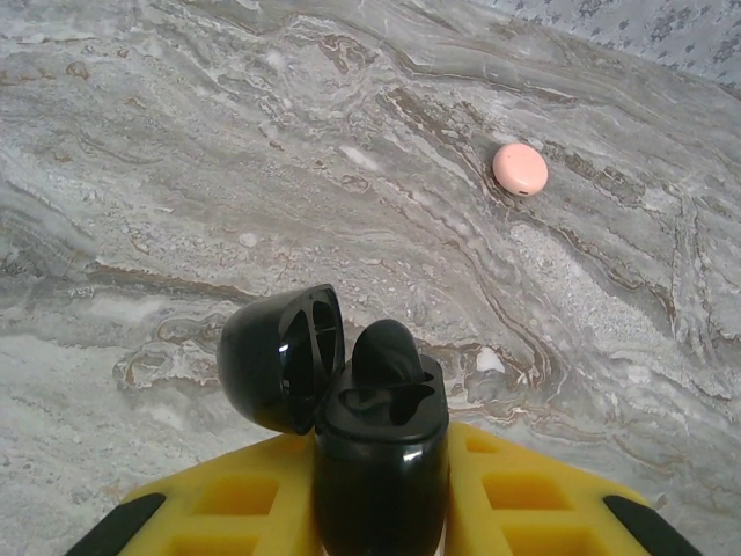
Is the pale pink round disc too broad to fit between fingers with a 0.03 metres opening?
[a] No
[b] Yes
b
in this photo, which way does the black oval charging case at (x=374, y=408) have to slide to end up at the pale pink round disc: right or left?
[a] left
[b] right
b
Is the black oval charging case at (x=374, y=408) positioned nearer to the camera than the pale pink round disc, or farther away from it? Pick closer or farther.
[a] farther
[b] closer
b
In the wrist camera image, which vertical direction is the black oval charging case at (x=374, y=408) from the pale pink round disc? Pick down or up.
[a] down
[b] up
a
